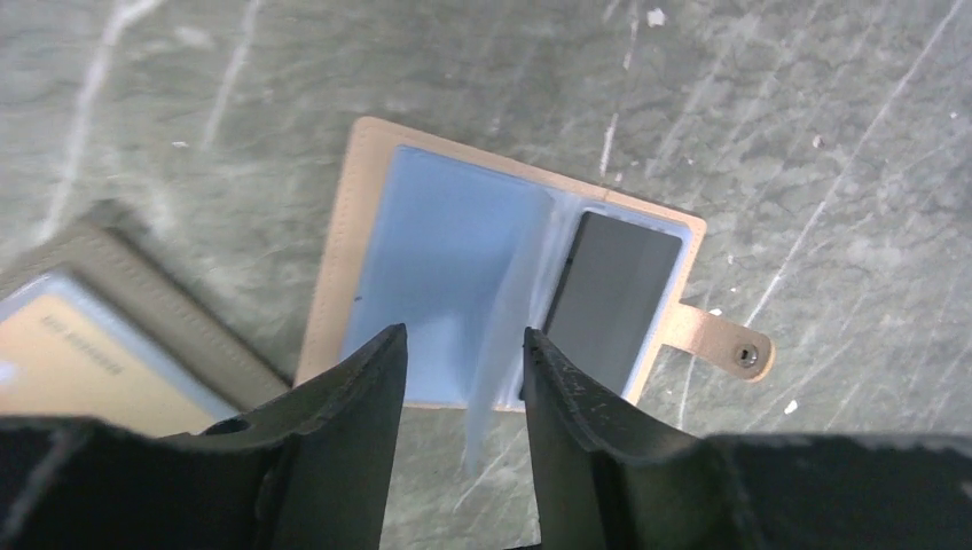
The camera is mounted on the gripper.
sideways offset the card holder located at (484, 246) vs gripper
0.5 centimeters to the right
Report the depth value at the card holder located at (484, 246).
19.2 centimeters
